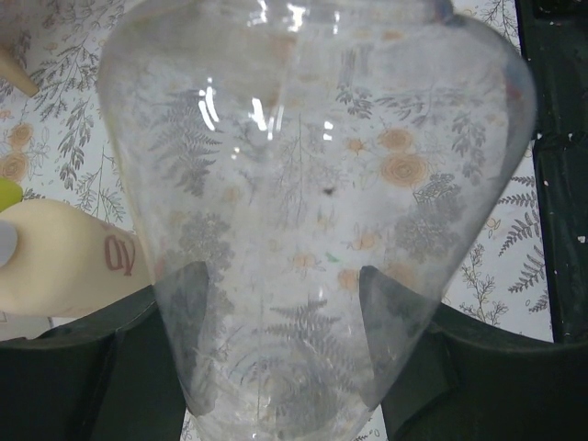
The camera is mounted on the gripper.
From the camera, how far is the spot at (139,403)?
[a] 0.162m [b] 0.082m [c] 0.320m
[b]
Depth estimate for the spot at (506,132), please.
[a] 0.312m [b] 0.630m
[a]
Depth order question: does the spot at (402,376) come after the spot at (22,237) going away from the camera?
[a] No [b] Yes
[a]
